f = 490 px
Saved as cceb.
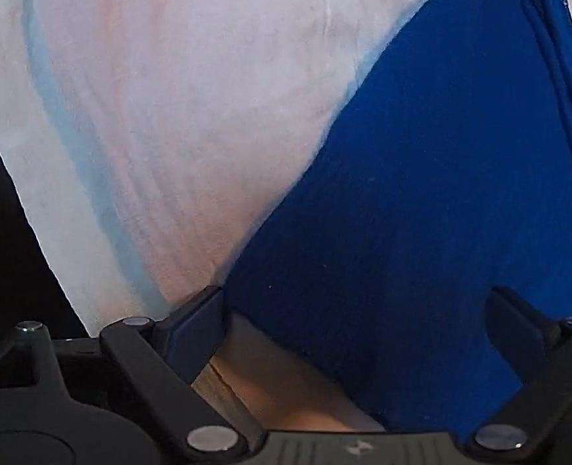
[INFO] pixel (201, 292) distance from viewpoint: 138 mm
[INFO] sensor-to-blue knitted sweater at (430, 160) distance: 219 mm
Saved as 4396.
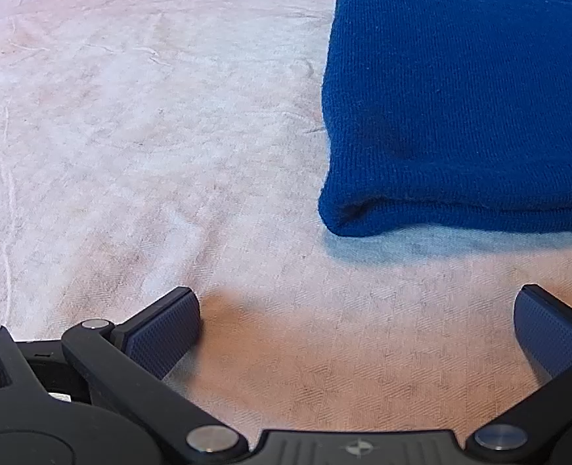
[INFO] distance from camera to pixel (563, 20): 175 mm
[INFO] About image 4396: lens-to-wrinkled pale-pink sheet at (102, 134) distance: 197 mm
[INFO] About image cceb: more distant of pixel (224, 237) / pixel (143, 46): pixel (224, 237)
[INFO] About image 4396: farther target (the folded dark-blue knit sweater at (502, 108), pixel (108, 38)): pixel (108, 38)
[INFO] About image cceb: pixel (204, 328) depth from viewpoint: 127 mm
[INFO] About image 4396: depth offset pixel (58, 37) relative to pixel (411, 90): 137 mm
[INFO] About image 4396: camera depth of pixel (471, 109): 150 mm
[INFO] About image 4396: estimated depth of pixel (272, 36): 261 mm
